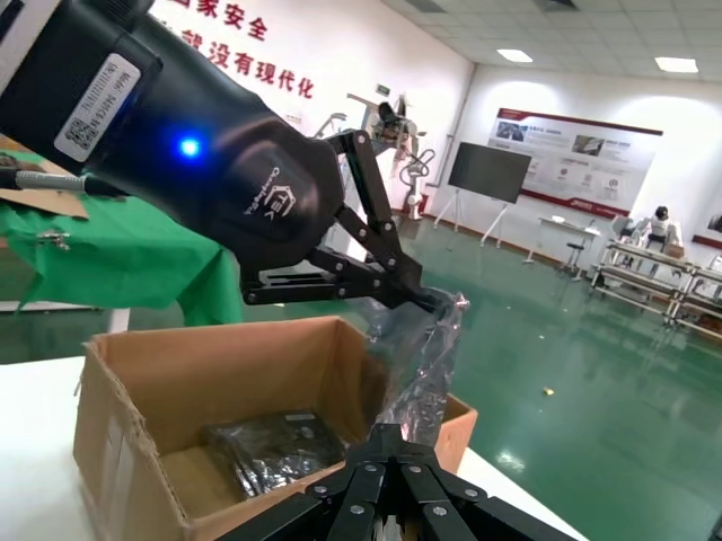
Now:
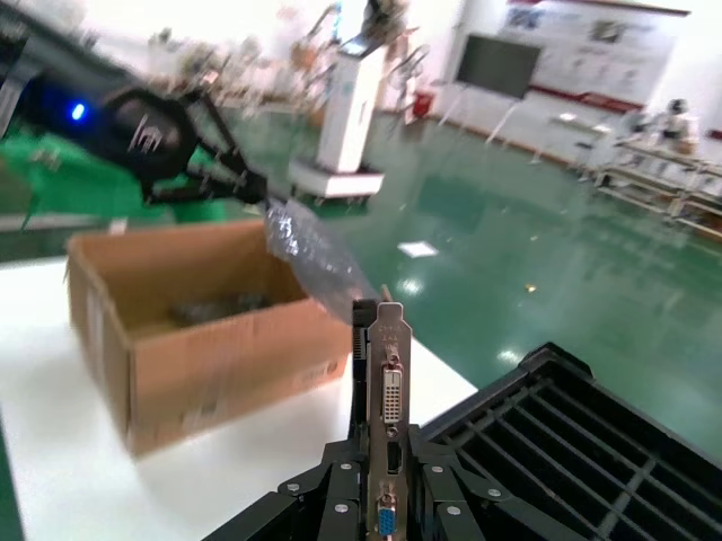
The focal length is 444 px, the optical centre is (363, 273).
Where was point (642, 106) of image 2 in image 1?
[627, 212]
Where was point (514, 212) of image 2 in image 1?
[517, 310]
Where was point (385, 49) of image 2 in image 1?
[395, 148]
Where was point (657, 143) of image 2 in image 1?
[646, 246]
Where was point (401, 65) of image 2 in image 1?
[411, 164]
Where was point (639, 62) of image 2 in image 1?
[620, 173]
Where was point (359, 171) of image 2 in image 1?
hidden
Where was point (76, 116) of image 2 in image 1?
[186, 152]
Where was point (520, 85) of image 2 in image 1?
[512, 189]
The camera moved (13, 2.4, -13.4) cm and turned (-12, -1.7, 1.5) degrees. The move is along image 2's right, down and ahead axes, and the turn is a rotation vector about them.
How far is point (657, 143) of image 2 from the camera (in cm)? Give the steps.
Same point in image 1: (646, 246)
Lens distortion: small
Without the rotation = (646, 246) rotated by (12, 1.7, -1.5) degrees = (674, 140)
Shift in x = 674 − 657 = 17 px
Pixels from centre = 674 − 363 = 311 px
Depth = (focal length × move right − pixels from centre × move ahead) / shift = (444 × 13 − 311 × (-13.4)) / 17 = (5772 − (-4167.4)) / 17 = 9939.4 / 17 = 584.7 cm
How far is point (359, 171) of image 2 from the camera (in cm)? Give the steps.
Same point in image 1: hidden, so can't triangulate
Depth by eye ≈ 354.8 cm
